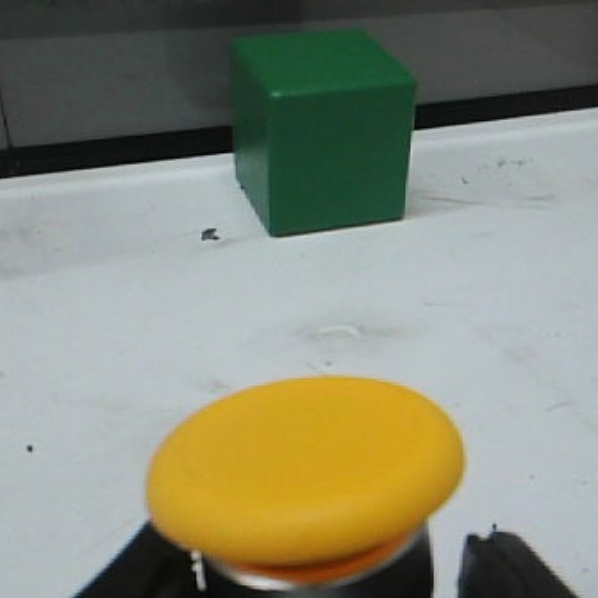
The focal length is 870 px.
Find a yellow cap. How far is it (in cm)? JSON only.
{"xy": [304, 472], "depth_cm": 10.1}
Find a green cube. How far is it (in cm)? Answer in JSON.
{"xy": [325, 102], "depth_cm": 26.7}
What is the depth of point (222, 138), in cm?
34.3
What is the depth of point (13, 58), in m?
0.29
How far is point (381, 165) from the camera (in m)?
0.29
